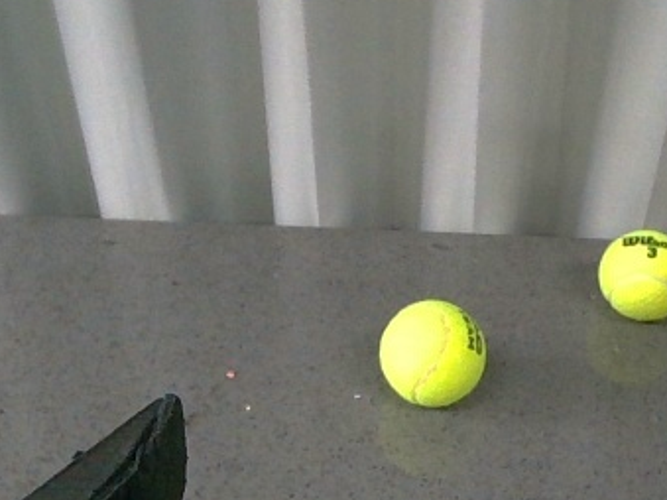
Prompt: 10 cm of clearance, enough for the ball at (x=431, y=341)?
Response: yes

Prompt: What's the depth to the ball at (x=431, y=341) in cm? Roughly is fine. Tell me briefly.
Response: The distance between the lens and the ball at (x=431, y=341) is 48 cm.

